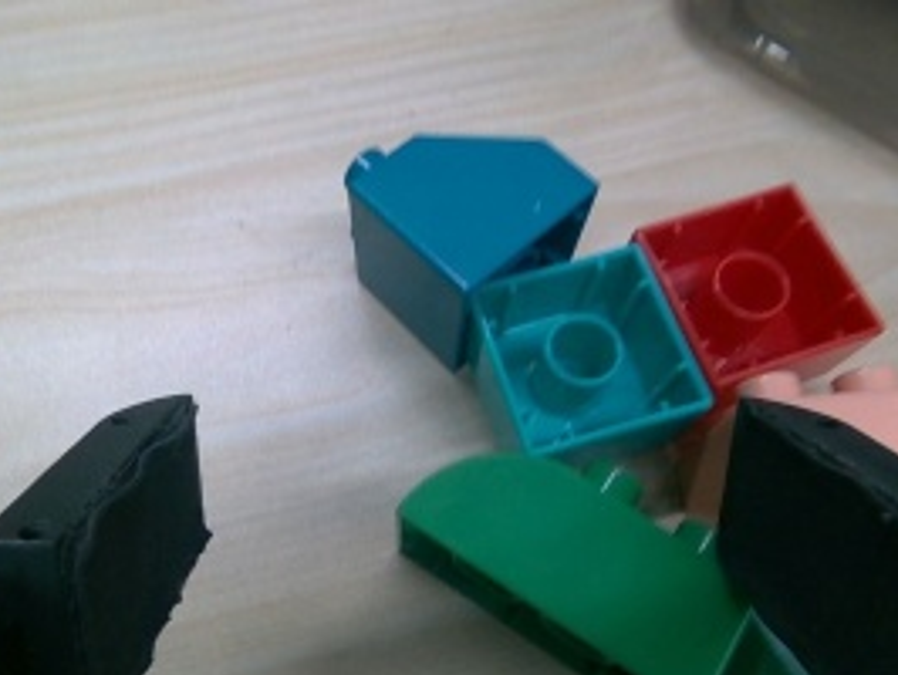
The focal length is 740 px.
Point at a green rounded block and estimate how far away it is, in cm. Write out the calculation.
Pixel: (531, 531)
Edges: (448, 470), (728, 657)
Size in the image = √((728 - 448)² + (657 - 470)²) = 337 px
True size ≈ 4.4 cm
Distance from the camera = focal length × true size / size in the image = 740 × 4.4 / 337 = 9.7 cm
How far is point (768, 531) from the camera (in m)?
0.084
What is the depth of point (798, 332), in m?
0.131
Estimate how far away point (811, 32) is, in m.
0.171
